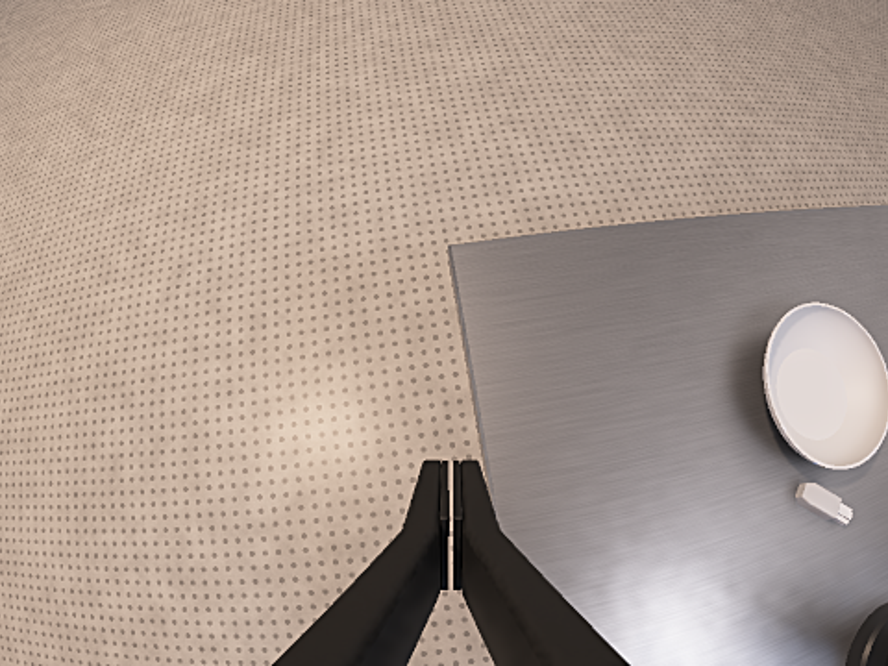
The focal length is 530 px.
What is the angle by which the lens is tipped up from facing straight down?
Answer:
about 22 degrees
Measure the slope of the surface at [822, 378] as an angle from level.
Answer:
about 0 degrees
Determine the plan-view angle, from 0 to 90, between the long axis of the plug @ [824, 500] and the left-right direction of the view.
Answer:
about 31 degrees
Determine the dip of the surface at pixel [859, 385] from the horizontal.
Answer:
about 39 degrees
